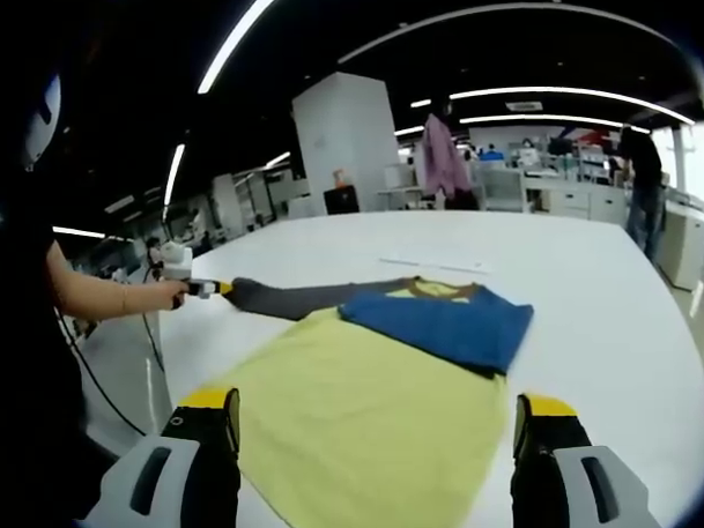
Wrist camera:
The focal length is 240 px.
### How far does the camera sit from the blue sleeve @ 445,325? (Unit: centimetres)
31.5 centimetres

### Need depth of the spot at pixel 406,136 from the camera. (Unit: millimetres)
5103 millimetres

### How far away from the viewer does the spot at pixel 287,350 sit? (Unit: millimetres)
354 millimetres

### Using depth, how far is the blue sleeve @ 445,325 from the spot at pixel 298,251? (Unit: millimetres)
699 millimetres

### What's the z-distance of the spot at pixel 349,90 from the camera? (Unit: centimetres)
275.7 centimetres

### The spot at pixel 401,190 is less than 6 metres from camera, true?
yes

